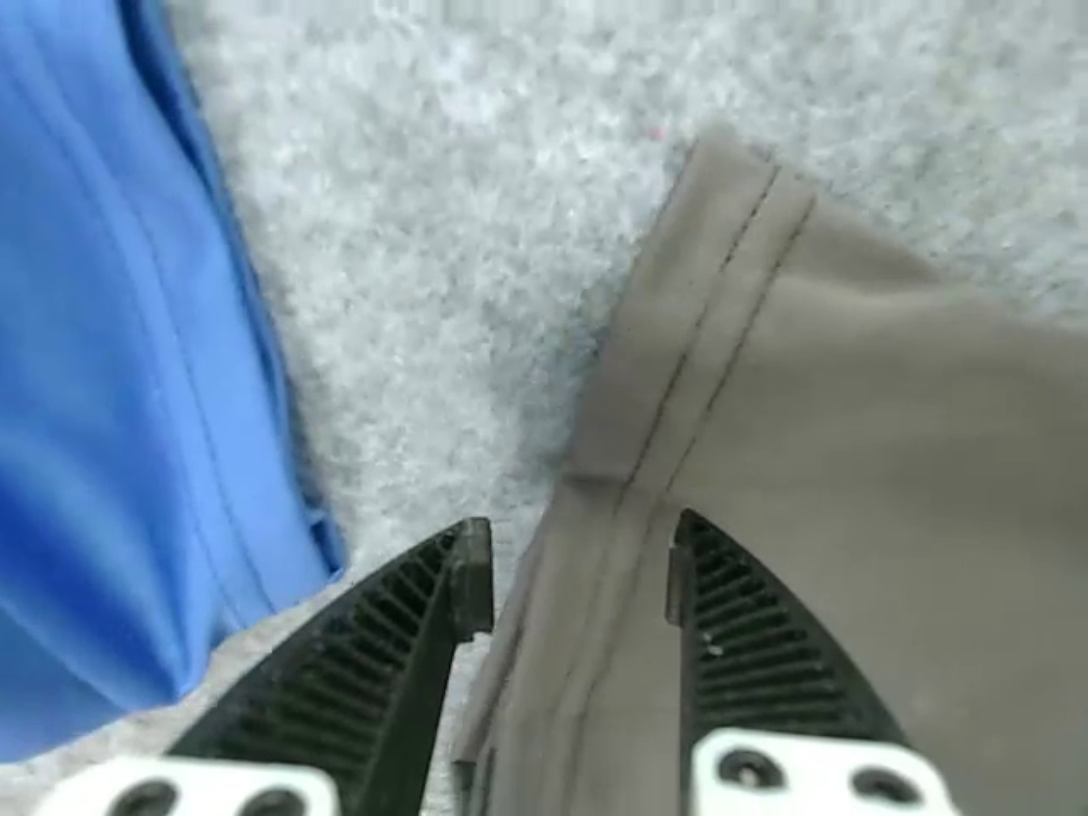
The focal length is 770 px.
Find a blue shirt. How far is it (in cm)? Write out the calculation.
Pixel: (102, 391)
Edge pixels: (173, 45), (173, 702)
Size in the image = 702 − 45 = 657 px
Actual size ≈ 10.3 cm
Depth = focal length × actual size ÷ size in the image = 770 × 10.3 ÷ 657 = 12.1 cm
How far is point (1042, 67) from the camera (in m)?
0.105
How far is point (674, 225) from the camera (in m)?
0.112
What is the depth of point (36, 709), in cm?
12.4
